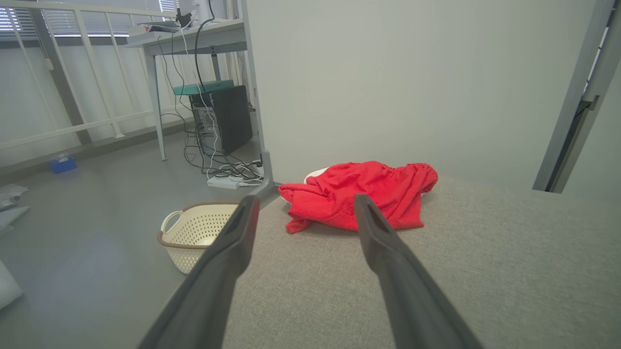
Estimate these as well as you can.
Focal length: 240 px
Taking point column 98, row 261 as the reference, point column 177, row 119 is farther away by 1.41 m.
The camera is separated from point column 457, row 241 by 0.28 m.
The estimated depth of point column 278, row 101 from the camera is 0.94 m.
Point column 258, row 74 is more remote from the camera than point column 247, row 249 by 0.85 m.
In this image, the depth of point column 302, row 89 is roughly 0.87 m.
